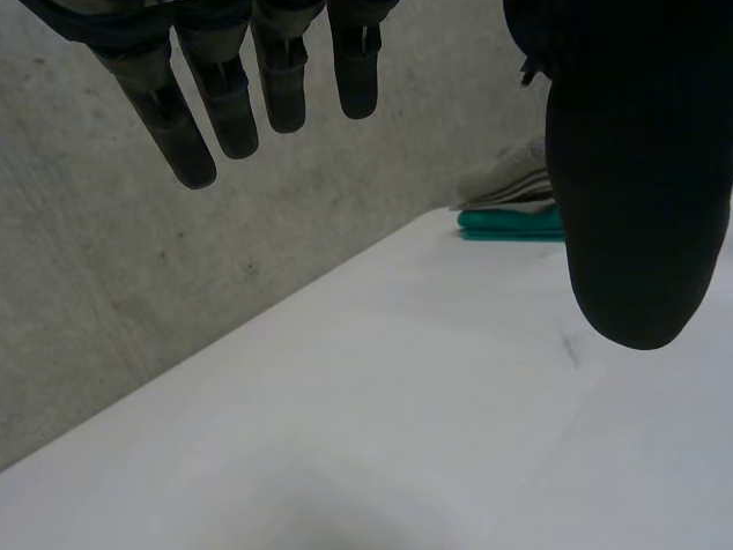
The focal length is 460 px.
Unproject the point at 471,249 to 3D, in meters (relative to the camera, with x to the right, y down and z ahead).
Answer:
(0.156, -0.039, 0.678)

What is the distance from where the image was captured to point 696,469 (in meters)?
0.247

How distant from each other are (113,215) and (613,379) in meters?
0.614

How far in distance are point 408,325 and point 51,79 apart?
0.533m

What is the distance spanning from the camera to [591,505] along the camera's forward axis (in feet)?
0.817

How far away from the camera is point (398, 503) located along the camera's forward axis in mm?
295

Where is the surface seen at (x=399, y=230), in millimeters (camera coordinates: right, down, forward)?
(68, -91, 933)

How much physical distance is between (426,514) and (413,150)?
2.606 ft

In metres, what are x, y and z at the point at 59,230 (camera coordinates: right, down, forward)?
(-0.389, -0.057, 0.573)

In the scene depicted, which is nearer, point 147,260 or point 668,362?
point 668,362

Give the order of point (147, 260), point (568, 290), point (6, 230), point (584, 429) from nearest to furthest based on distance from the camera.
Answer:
point (584, 429) < point (568, 290) < point (6, 230) < point (147, 260)

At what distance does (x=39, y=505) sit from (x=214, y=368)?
0.226 metres

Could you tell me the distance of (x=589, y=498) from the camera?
0.253m

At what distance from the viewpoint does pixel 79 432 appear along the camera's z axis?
570 millimetres

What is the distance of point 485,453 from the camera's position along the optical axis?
31.0cm

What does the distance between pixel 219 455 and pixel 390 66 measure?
0.784 meters

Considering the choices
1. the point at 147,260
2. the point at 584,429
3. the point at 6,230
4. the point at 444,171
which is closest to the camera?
the point at 584,429

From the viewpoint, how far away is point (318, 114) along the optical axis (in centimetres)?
80.6

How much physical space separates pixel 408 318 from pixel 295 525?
0.278 meters

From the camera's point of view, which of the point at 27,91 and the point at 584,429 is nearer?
the point at 584,429

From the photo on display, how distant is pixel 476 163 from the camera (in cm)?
109.3

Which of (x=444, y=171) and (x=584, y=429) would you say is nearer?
(x=584, y=429)

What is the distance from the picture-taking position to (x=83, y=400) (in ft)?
1.962
